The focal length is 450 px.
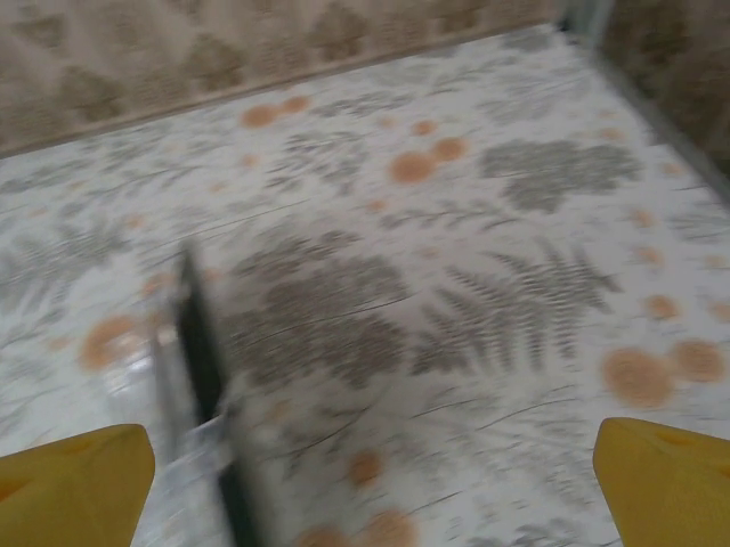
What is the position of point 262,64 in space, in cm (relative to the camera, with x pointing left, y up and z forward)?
(11.9, 23.7, 50.1)

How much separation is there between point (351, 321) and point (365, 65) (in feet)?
1.058

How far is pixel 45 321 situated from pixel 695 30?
610 millimetres

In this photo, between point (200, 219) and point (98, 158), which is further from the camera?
point (98, 158)

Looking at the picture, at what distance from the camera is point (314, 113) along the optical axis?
1.499 ft

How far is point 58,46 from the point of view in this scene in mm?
441

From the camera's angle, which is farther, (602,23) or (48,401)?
(602,23)

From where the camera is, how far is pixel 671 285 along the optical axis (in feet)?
0.995

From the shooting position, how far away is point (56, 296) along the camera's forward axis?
0.362 m

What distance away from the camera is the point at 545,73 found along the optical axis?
44.9 centimetres

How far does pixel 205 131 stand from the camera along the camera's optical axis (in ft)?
1.517

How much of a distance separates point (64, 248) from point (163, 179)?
106 millimetres

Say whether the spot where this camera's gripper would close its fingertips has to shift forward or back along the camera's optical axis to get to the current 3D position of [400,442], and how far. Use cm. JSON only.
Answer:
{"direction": "forward", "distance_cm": 17.5}

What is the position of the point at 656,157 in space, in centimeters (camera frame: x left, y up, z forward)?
(-24.1, 9.7, 36.9)

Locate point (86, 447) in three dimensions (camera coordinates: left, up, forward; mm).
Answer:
(51, -31, 79)

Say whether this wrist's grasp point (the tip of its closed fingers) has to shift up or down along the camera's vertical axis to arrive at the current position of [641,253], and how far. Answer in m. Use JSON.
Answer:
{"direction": "up", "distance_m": 0.050}

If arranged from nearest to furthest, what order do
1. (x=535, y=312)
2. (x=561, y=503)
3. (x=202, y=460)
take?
(x=202, y=460) → (x=561, y=503) → (x=535, y=312)

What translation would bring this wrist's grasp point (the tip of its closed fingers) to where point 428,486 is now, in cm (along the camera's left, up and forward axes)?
(-3.3, -8.6, 16.0)

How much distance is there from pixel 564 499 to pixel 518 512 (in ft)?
0.085

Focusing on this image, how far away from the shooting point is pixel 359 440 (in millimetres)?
271

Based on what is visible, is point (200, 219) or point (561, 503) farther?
point (200, 219)

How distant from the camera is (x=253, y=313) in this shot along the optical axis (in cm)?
33.1

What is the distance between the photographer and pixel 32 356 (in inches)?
13.10

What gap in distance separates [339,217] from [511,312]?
15.9 cm

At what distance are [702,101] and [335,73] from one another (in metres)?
0.361

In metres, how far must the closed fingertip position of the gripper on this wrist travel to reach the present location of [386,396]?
0.197

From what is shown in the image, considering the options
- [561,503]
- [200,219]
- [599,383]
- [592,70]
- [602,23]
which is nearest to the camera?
[561,503]
